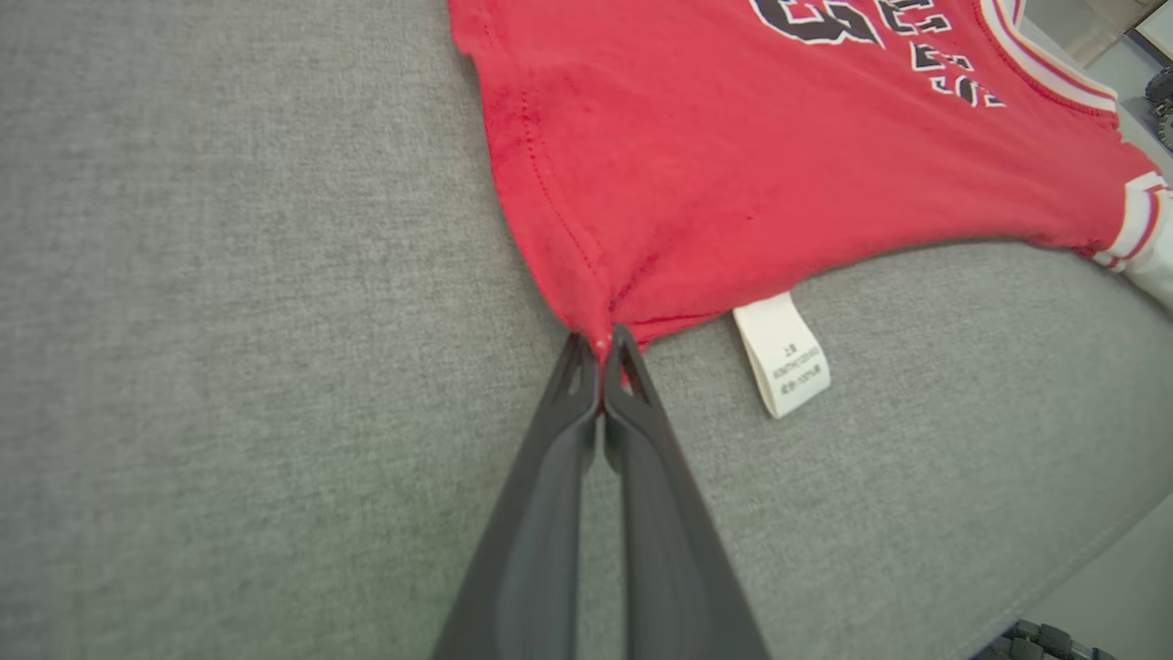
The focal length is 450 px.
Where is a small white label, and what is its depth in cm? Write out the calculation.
Position in the image: (792, 374)
Edges: (766, 299), (802, 403)
Apparent span = √((802 - 766)² + (403 - 299)²) = 110 px
Physical span ≈ 3.2 cm
Depth = focal length × physical span / apparent span = 450 × 3.2 / 110 = 13.1 cm
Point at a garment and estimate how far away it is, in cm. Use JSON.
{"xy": [743, 143], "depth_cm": 15.9}
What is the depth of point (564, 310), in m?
0.107
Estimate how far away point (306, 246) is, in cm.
10.4
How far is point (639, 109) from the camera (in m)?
0.150
